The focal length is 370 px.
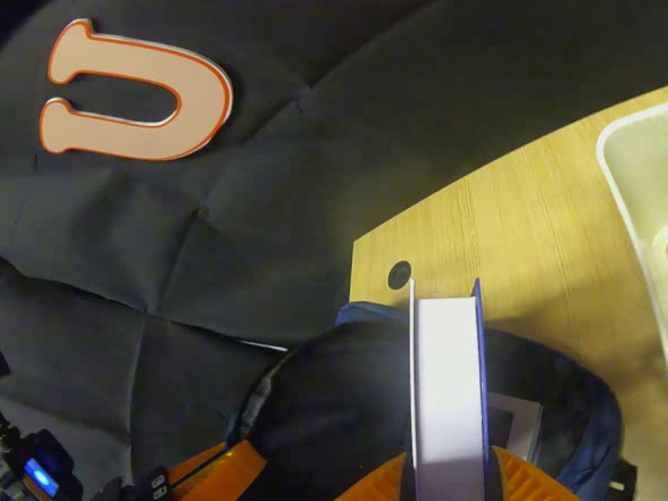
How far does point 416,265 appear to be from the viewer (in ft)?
1.95

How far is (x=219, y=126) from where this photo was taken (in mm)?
443

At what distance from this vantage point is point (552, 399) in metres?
0.28

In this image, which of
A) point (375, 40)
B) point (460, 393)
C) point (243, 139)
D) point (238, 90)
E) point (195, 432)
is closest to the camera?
point (460, 393)

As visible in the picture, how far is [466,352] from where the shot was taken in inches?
5.31

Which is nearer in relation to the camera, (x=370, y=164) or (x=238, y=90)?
(x=238, y=90)

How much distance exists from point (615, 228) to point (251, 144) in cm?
48.7

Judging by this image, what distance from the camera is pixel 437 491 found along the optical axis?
10.4 cm

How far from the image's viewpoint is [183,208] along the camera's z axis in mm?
616

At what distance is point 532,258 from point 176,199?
22.63 inches

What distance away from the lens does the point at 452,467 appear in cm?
10.9

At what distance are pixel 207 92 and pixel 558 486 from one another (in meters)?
0.50

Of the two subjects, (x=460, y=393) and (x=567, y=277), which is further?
(x=567, y=277)

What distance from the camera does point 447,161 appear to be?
0.54m

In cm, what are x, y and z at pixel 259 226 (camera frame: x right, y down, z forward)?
(-14.6, -5.4, 69.6)

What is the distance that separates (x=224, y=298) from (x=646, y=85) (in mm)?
832

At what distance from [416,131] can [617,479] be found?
21.23 inches

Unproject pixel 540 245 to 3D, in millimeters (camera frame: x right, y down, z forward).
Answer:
(259, -13, 409)

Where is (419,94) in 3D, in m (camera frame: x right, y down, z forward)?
(0.091, -0.222, 0.406)

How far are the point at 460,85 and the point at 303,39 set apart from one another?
0.20m

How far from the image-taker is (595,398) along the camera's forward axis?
24.8cm

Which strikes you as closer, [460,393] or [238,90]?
[460,393]

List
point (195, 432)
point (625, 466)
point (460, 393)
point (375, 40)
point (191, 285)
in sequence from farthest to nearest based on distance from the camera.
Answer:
point (195, 432), point (191, 285), point (375, 40), point (625, 466), point (460, 393)
